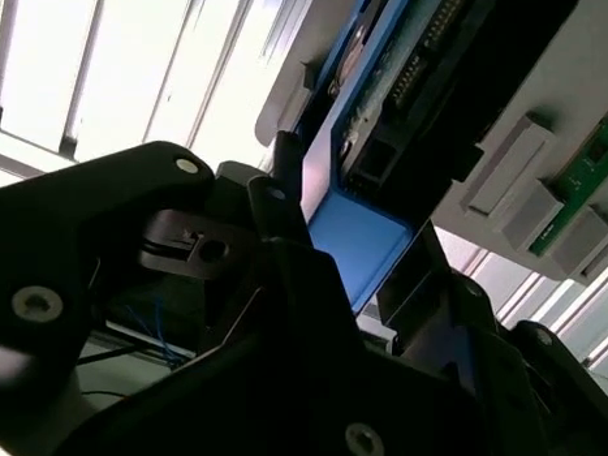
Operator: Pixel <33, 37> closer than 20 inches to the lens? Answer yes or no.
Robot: Yes
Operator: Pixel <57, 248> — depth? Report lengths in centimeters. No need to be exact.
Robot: Around 8 centimeters.
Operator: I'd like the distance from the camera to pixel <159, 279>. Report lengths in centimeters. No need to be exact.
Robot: Estimated at 11 centimeters.
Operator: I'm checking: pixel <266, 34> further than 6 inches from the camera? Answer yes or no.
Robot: Yes
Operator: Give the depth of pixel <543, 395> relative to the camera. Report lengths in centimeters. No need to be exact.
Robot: I'd estimate 10 centimeters.
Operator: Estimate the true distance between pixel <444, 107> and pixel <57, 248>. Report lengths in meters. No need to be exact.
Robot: The distance is about 0.08 meters.
